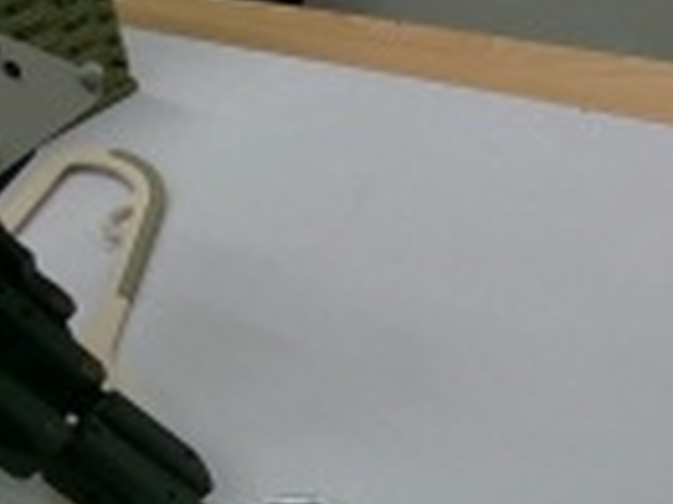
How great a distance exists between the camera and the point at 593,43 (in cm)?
167.0

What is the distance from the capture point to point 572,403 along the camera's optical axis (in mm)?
330

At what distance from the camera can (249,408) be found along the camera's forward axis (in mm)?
352

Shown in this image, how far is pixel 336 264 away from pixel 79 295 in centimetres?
9.8

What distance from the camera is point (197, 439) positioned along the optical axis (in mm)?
343

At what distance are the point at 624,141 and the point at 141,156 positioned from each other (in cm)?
21.4

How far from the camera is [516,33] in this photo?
174.3cm

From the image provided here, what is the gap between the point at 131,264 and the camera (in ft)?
1.411

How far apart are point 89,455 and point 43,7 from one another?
297mm

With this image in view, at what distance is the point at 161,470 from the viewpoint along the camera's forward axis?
299mm

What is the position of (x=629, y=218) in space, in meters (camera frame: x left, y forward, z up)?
(-0.106, 0.408, 0.011)

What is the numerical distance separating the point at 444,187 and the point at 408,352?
10.5cm

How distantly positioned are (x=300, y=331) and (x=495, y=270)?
0.237 feet

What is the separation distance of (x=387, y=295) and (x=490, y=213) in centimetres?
6.1

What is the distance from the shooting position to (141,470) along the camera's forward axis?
295 millimetres

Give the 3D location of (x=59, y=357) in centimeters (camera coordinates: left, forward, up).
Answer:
(7.5, 30.2, -2.9)

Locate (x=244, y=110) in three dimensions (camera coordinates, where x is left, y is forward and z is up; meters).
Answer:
(0.044, 0.541, 0.066)

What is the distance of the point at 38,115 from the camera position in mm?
268
